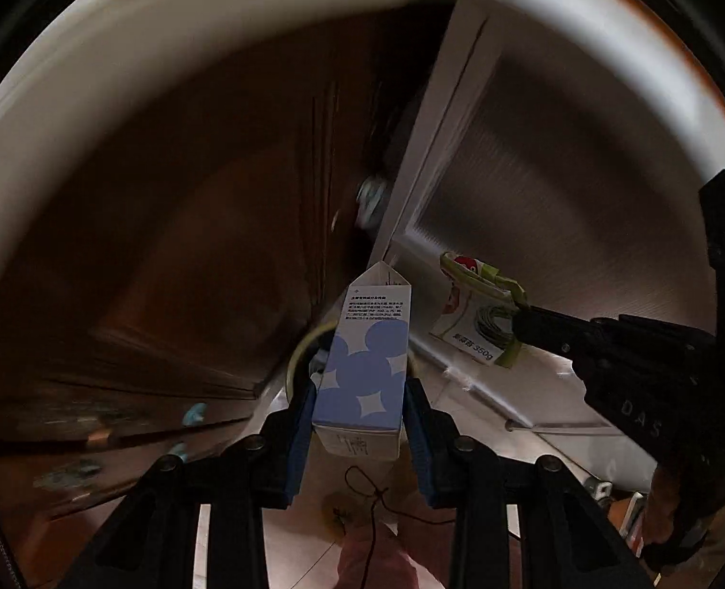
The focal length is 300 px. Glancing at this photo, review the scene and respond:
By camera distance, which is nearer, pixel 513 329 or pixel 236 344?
pixel 513 329

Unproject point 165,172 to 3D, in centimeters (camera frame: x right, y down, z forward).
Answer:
(-9.0, -5.9, 10.7)

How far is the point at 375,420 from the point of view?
0.10 metres

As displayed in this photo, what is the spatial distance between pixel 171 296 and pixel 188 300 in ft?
0.08

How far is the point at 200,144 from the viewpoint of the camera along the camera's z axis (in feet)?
0.38

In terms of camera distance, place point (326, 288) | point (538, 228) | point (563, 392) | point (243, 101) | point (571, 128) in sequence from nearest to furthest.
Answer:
point (243, 101) < point (571, 128) < point (538, 228) < point (563, 392) < point (326, 288)

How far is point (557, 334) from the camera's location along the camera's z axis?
129 millimetres

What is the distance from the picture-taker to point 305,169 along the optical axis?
0.23m

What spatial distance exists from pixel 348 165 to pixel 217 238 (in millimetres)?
173

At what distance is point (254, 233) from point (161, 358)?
0.13 metres

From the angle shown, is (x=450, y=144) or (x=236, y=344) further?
(x=236, y=344)

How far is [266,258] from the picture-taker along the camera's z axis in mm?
278

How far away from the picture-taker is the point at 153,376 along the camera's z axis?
0.620 ft

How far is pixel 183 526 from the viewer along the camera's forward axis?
44 millimetres

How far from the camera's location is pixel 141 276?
131 mm

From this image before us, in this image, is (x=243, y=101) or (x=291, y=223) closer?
(x=243, y=101)

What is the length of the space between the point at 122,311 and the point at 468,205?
31.8cm

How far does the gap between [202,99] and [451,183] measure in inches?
9.95

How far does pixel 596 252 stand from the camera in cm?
21.8

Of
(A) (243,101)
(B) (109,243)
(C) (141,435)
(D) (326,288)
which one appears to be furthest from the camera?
(D) (326,288)

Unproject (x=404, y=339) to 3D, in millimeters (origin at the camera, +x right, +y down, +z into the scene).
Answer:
(18, 19, 124)

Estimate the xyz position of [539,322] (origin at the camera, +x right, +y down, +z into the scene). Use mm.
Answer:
(94, 13, 137)

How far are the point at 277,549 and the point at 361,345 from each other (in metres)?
0.78
